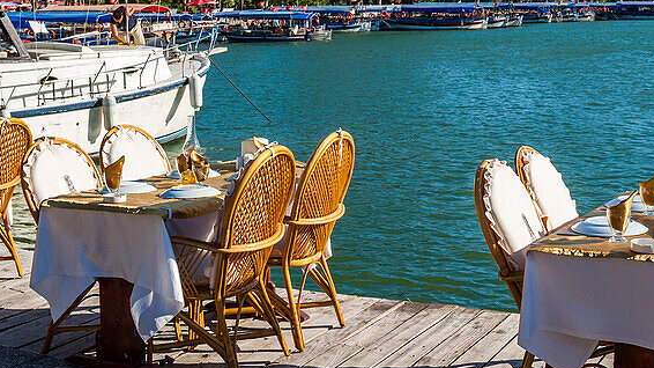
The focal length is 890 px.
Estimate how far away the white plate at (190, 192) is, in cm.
530.1
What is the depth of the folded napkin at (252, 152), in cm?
609.0
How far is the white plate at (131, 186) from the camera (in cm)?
552.3
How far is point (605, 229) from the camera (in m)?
4.359
